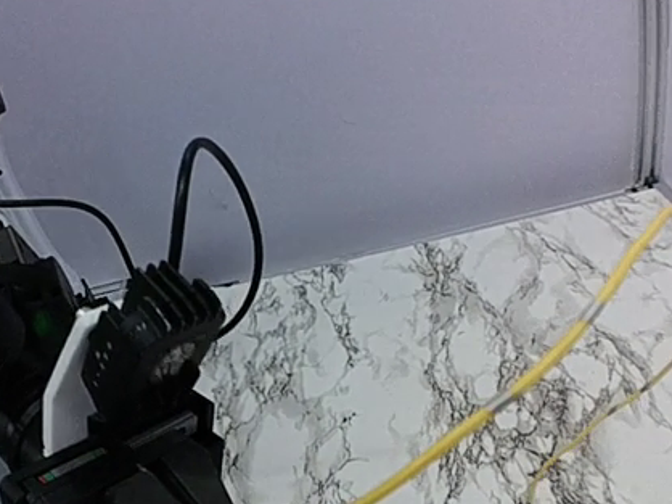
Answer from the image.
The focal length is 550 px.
Input: At what distance from the camera does the point at (15, 289) appear, in millimeters? Answer in a sentence.
Output: I'd say 259 mm.
Input: Say whether the point at (28, 351) is located less than 120 mm from the camera that shot this.
Output: no
Input: please estimate depth for the point at (58, 74)
Give it in millimeters. Answer in a sentence.
Output: It's roughly 604 mm from the lens.
Input: Along the viewing direction, how far away is the point at (510, 198), in millimeters? Tell me briefly.
Output: Roughly 776 mm from the viewpoint.
Input: How far off is the point at (608, 454) from whoever took this picture, in millimeters? Answer in a sentence.
Output: Its depth is about 424 mm.
